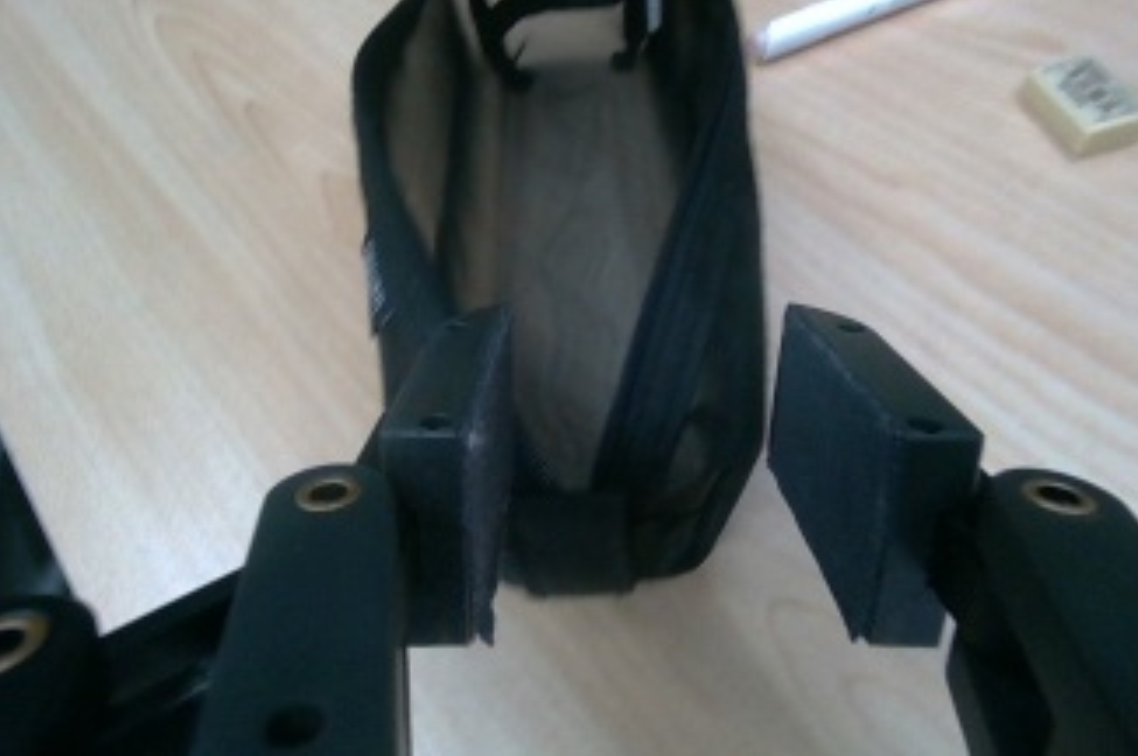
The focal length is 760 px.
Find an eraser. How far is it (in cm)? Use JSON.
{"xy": [1080, 99], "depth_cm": 23.9}
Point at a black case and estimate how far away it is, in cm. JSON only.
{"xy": [558, 176], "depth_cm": 25.9}
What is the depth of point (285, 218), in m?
0.261
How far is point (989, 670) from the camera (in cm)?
6.6
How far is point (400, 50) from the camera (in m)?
0.197
